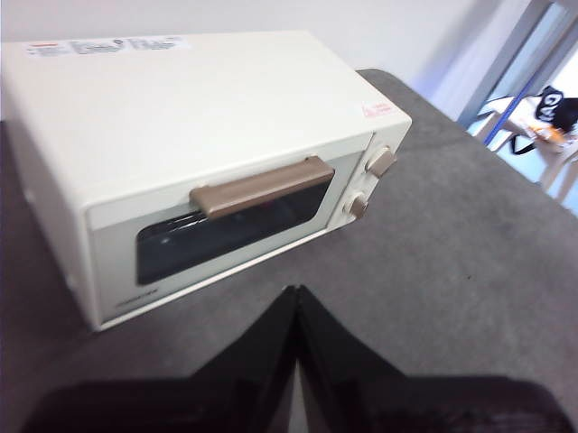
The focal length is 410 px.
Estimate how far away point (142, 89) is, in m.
0.368
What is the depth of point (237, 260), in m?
0.468
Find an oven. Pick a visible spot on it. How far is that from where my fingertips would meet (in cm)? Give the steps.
Where the fingertips would meet: pixel (299, 315), depth: about 12.3 cm
Oven: pixel (209, 153), depth: about 33.3 cm
Forward = object depth - fingertip depth = 33.3 - 12.3 = 21.0 cm
Right of the fingertips: about -7.2 cm
Down from the fingertips: about -8.1 cm
Distance = sqrt(forward^2 + right^2 + down^2) = sqrt(21.0^2 + (-7.2)^2 + (-8.1)^2) = 23.6 cm
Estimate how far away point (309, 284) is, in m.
0.524
